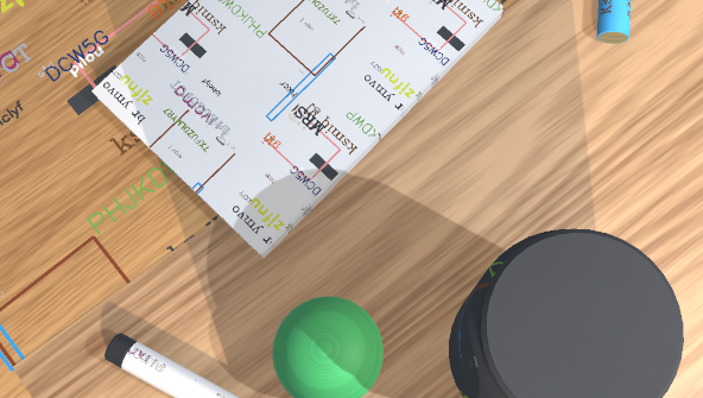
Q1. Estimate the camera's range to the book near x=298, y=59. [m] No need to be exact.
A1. 0.54 m

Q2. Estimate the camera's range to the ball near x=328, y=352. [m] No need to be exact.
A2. 0.45 m

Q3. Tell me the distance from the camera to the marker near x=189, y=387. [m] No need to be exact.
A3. 0.49 m

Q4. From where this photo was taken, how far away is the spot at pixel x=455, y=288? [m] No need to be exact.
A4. 0.52 m

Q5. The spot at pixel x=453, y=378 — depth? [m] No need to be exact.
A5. 0.51 m

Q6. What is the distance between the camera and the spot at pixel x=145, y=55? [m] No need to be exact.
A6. 0.54 m

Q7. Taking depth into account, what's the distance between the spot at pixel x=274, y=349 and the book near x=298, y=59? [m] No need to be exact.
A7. 0.17 m

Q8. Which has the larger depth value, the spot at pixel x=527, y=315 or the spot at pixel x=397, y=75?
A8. the spot at pixel x=397, y=75

